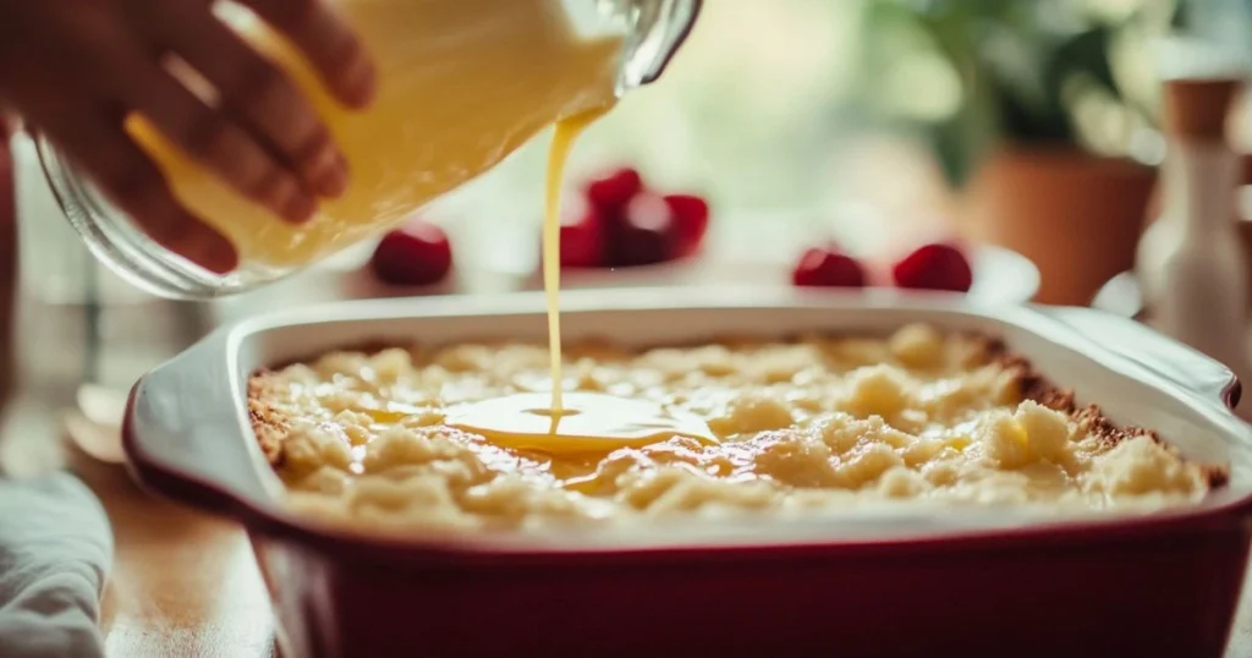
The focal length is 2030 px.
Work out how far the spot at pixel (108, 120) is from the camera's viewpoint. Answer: That's 64.6 centimetres.
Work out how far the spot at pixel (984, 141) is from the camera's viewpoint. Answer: That's 140.1 centimetres.
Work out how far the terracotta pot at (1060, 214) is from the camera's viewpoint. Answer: That's 130.5 centimetres.
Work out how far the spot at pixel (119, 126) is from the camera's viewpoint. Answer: That's 64.9 centimetres.
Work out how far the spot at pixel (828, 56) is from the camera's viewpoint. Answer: That's 155.5 centimetres.
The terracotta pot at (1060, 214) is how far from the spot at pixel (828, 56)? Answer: Just about 31.1 centimetres.
